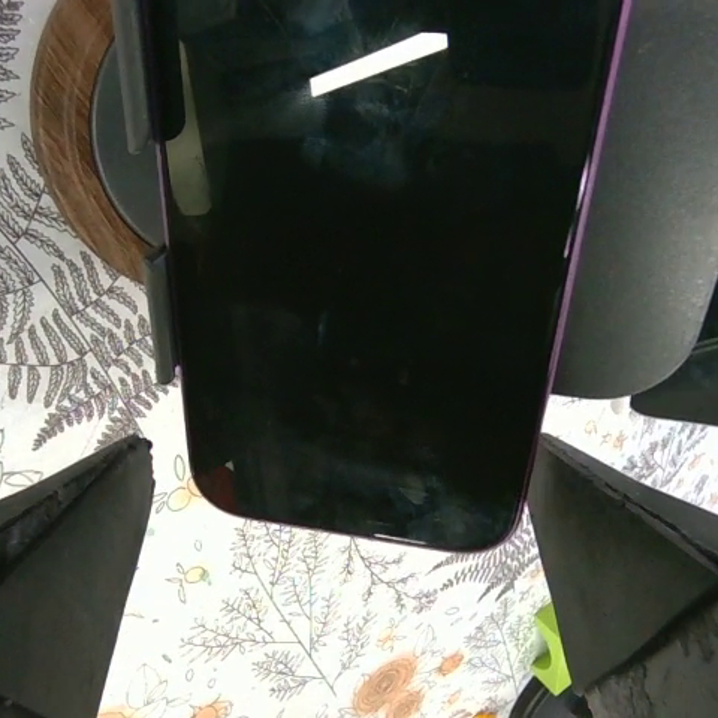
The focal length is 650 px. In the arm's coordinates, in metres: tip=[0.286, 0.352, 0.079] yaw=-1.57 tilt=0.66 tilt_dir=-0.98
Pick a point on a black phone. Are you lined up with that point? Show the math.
Black phone: at (379, 126)
Where the gripper would land, going straight down: (336, 445)
Gap right in the image ≈ -0.002 m
Gap up in the image ≈ 0.073 m
Image right, in the arm's axes = (cos(yaw), sin(yaw)) = (cos(-1.57), sin(-1.57)) = (0.001, -1.000)
Image up, in the arm's axes = (-sin(yaw), cos(yaw)) = (1.000, 0.001)
Move = gap right × image right + gap up × image up = -0.002 × (0.001, -1.000) + 0.073 × (1.000, 0.001) = (0.073, 0.002) m
Goal = tip + move = (0.286, 0.352) + (0.073, 0.002) = (0.359, 0.354) m
Length of the move = √(0.073² + 0.002²) = 0.073 m
Lined up (within 0.02 m)? 0.073 ≥ 0.02, so no
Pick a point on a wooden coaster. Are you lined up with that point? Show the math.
Wooden coaster: at (75, 38)
Where the gripper would land, going straight down: (336, 445)
Gap right in the image ≈ -0.026 m
Gap up in the image ≈ 0.083 m
Image right, in the arm's axes = (cos(yaw), sin(yaw)) = (cos(-1.57), sin(-1.57)) = (0.001, -1.000)
Image up, in the arm's axes = (-sin(yaw), cos(yaw)) = (1.000, 0.001)
Move = gap right × image right + gap up × image up = -0.026 × (0.001, -1.000) + 0.083 × (1.000, 0.001) = (0.083, 0.026) m
Goal = tip + move = (0.286, 0.352) + (0.083, 0.026) = (0.369, 0.378) m
Length of the move = √(0.083² + 0.026²) = 0.087 m
Lined up (within 0.02 m)? 0.087 ≥ 0.02, so no
